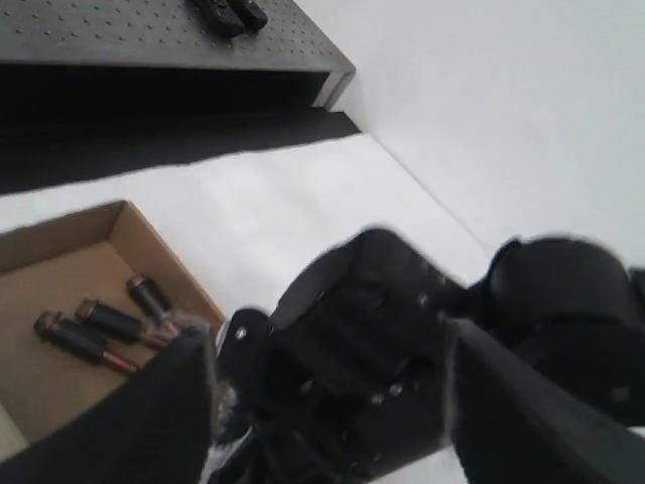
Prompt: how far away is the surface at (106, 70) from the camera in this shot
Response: In this image, the depth of the surface at (106, 70) is roughly 47.5 cm.

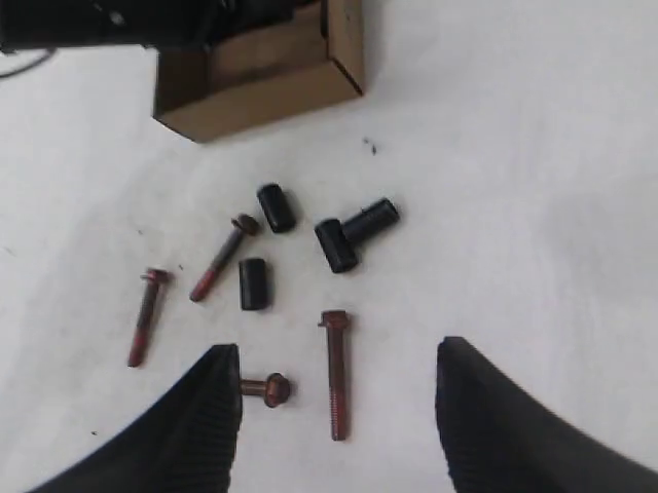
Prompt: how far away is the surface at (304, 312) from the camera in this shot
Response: In this image, the depth of the surface at (304, 312) is roughly 32.6 cm.

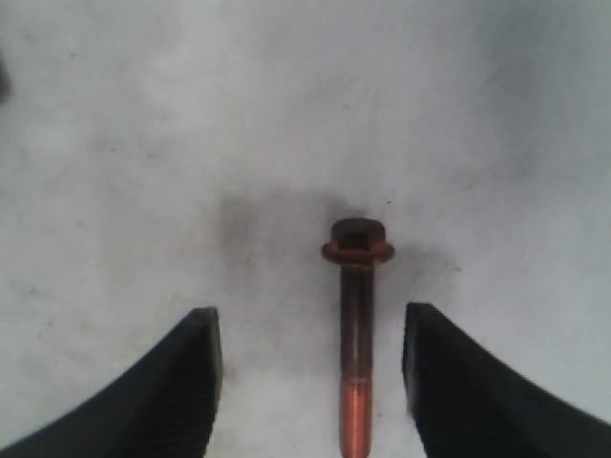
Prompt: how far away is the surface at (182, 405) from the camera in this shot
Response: In this image, the depth of the surface at (182, 405) is roughly 8.8 cm.

